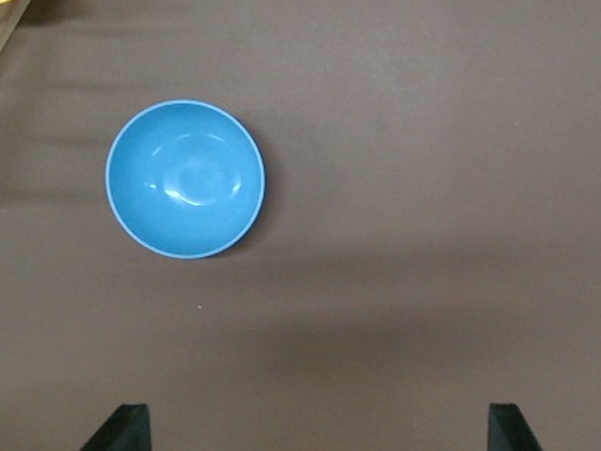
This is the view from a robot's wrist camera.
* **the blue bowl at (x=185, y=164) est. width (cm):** 13.3
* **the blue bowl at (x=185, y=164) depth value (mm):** 518
